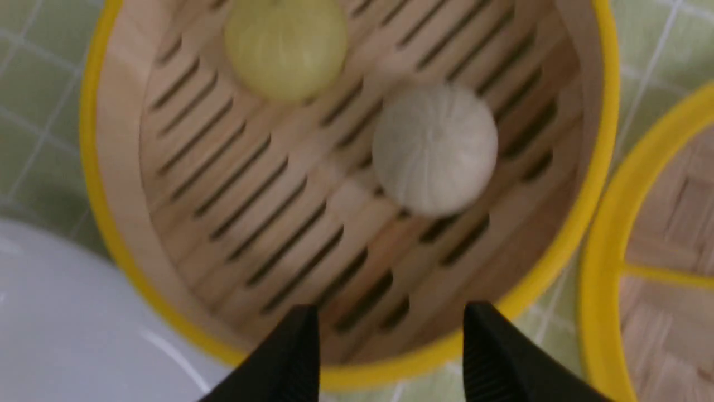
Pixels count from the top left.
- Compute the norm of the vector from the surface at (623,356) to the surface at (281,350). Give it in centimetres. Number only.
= 17.2
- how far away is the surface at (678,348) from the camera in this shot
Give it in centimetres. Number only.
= 20.2
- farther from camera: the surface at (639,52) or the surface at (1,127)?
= surface at (1,127)
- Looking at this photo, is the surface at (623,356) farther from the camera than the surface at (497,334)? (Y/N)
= Y
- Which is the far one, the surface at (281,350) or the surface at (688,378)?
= surface at (688,378)
